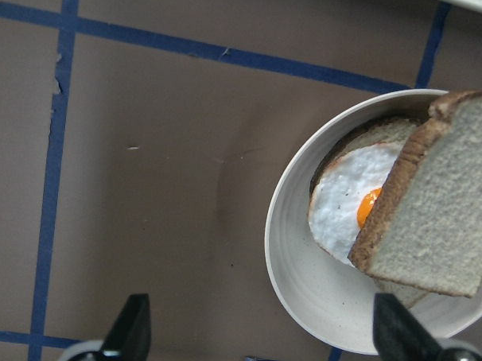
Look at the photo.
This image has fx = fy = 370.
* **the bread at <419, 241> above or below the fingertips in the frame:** Above
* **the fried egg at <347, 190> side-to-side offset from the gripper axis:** 6.5 cm right
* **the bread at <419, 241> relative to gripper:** 10.9 cm right; 0.4 cm up; 7.9 cm forward
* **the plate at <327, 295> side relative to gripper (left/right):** Right
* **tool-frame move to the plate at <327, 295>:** 6.2 cm right; 5.3 cm down; 12.1 cm forward
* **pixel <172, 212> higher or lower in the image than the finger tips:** Higher
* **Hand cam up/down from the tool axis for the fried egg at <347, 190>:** Up
